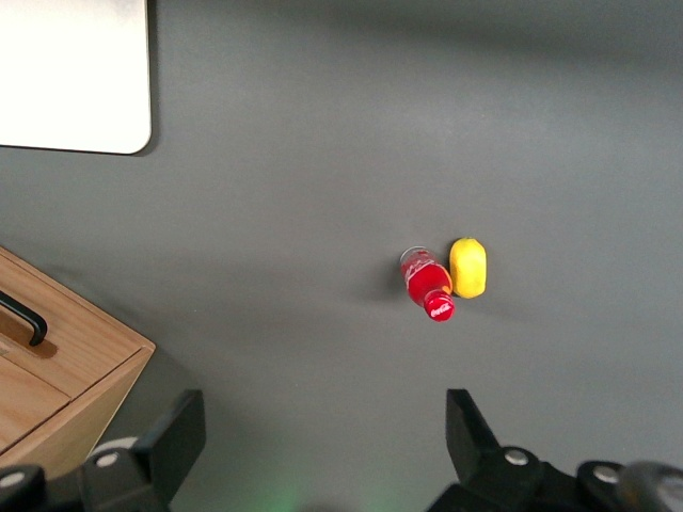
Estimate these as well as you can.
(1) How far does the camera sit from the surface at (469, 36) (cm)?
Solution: 51.5
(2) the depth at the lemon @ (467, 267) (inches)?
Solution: 21.1
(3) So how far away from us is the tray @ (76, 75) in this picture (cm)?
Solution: 53.9
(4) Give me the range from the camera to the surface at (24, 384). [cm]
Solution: 44.1
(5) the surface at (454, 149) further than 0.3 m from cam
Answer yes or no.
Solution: Yes.
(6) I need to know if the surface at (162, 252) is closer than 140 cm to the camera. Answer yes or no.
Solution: Yes.
